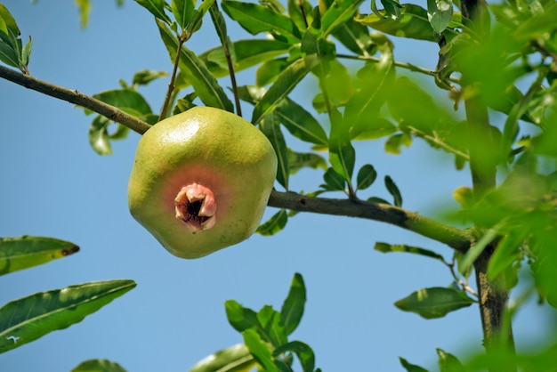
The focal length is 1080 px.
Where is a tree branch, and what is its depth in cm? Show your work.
Pixel: (375, 214)
Endpoints: (270, 195), (472, 238)
Apparent size = sqrt((472 - 270)**2 + (238 - 195)**2) = 207 px
Actual size ~ 11.7 cm
Depth = focal length * actual size / apparent size = 1080 * 11.7 / 207 = 61.0 cm
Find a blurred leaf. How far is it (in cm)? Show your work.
Pixel: (196, 73)
Endpoints: (157, 21), (230, 111)
Apparent size = sqrt((230 - 157)**2 + (111 - 21)**2) = 116 px
Actual size ~ 6.4 cm
Depth = focal length * actual size / apparent size = 1080 * 6.4 / 116 = 59.6 cm
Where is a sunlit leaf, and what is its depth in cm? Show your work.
Pixel: (434, 302)
Endpoints: (395, 304), (472, 300)
Apparent size = sqrt((472 - 395)**2 + (304 - 300)**2) = 77 px
Actual size ~ 4.8 cm
Depth = focal length * actual size / apparent size = 1080 * 4.8 / 77 = 67.3 cm
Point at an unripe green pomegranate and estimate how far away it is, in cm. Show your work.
Pixel: (201, 181)
Endpoints: (153, 235), (251, 125)
Apparent size = sqrt((251 - 153)**2 + (235 - 125)**2) = 147 px
Actual size ~ 7.3 cm
Depth = focal length * actual size / apparent size = 1080 * 7.3 / 147 = 53.6 cm
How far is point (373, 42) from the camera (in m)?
0.741
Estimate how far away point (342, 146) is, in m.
0.642
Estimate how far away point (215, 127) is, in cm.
53.9
